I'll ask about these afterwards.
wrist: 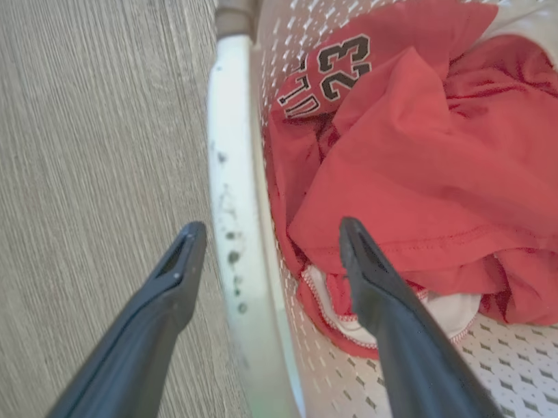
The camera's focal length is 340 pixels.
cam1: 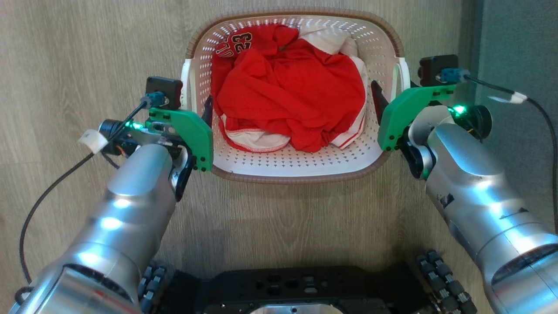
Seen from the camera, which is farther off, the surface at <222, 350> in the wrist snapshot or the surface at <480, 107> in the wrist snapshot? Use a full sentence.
Between the surface at <222, 350> in the wrist snapshot and the surface at <480, 107> in the wrist snapshot, the more distant from the lens is the surface at <222, 350> in the wrist snapshot.

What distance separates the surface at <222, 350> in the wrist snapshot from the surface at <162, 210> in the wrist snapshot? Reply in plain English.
Straight-line distance, the surface at <222, 350> in the wrist snapshot to the surface at <162, 210> in the wrist snapshot: 114 mm.

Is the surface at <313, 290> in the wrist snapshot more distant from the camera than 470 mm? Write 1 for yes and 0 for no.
0

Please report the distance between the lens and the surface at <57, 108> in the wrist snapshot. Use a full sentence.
The z-distance from the camera to the surface at <57, 108> in the wrist snapshot is 234 mm.

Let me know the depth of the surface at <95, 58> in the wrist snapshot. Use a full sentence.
The distance from the camera to the surface at <95, 58> in the wrist snapshot is 234 mm.

